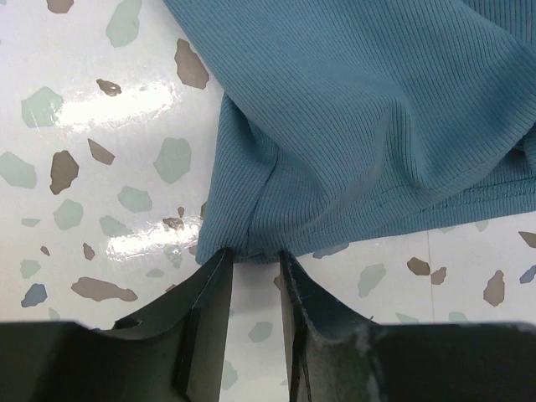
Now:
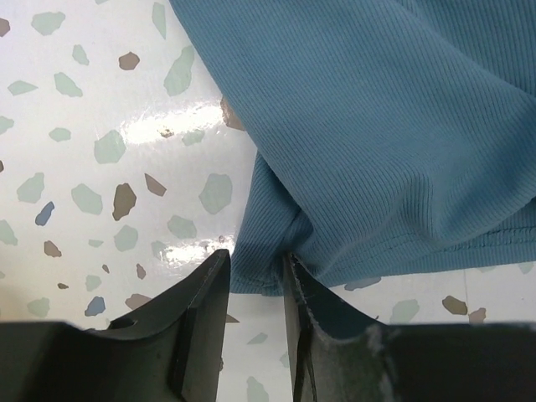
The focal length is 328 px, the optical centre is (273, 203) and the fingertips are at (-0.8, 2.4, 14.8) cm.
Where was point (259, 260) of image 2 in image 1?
[232, 230]
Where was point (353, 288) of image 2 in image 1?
[321, 256]
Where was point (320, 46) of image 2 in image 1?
out of view
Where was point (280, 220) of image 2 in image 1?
[253, 182]
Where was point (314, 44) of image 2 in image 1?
out of view
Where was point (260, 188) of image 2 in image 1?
[229, 148]
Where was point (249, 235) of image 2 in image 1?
[221, 203]
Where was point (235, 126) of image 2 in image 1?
[193, 83]
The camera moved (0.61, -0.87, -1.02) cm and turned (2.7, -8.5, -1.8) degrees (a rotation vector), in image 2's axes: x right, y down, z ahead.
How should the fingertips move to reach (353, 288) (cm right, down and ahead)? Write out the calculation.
Match in image 1: (321, 256)
Lens distortion: small
Without the rotation = (321, 256) rotated by (-2.7, 8.5, 1.8) degrees = (371, 276)
Parallax in x = 371 - 353 = 18 px
Pixels from centre = 371 - 273 = 98 px
Depth = (focal length * move right - pixels from centre * move ahead) / parallax = (328 * 0.61 - 98 * (-1.02)) / 18 = (200.08 - (-99.96)) / 18 = 300.04 / 18 = 16.7 cm
Right of the camera = (x - centre x) * depth / focal length = (353 - 273) * 16.7 / 328 = 4.1 cm
Down from the camera = (y - centre y) * depth / focal length = (288 - 203) * 16.7 / 328 = 4.3 cm
Offset = (right, down, depth) - fingertips = (4.1, 4.3, 16.7) - (-0.8, 2.4, 14.8) = (4.9, 1.9, 1.9) cm
Between the fingers? no
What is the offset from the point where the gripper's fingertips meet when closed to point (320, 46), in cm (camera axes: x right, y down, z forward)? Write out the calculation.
Match in image 1: out of view, so can't triangulate
Depth: about 13.4 cm
Right of the camera = (x - centre x) * depth / focal length = (320 - 273) * 13.4 / 328 = 1.9 cm
Down from the camera = (y - centre y) * depth / focal length = (46 - 203) * 13.4 / 328 = -6.4 cm
Offset = (right, down, depth) - fingertips = (1.9, -6.4, 13.4) - (-0.8, 2.4, 14.8) = (2.7, -8.8, -1.4) cm
Between the fingers? no
